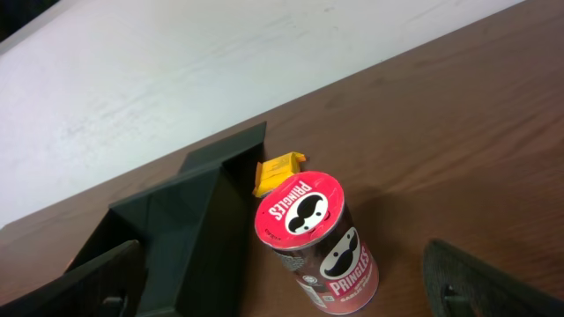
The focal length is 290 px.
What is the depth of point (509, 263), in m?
0.207
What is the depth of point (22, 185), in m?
0.833
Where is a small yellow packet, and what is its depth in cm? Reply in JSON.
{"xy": [275, 170], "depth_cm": 39.8}
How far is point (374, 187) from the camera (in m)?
0.320
